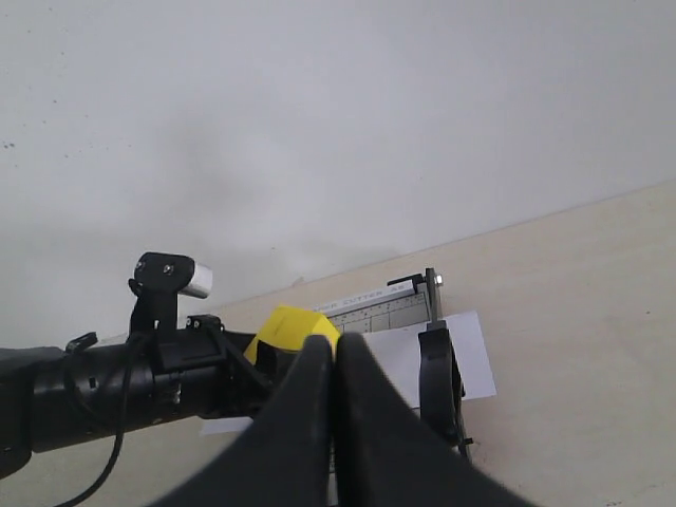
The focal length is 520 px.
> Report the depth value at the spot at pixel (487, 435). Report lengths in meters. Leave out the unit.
0.419
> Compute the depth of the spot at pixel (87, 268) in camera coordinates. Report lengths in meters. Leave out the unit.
0.775
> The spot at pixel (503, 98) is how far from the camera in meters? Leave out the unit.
0.611
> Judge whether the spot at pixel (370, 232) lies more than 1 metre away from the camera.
No
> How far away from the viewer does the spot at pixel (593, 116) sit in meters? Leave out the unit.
0.614
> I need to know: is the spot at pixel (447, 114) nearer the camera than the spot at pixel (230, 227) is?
Yes
